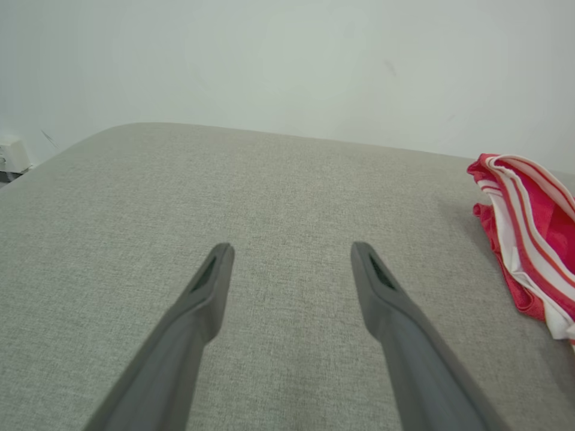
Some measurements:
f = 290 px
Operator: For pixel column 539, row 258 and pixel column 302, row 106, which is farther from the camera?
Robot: pixel column 302, row 106
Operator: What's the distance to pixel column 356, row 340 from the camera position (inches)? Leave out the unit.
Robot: 6.9
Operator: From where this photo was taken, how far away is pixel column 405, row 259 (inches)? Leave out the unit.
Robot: 9.0
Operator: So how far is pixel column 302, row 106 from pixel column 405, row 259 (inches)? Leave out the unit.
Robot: 21.7
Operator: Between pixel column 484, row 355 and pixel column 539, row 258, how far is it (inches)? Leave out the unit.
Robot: 3.2
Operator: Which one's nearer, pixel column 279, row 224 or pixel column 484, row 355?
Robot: pixel column 484, row 355
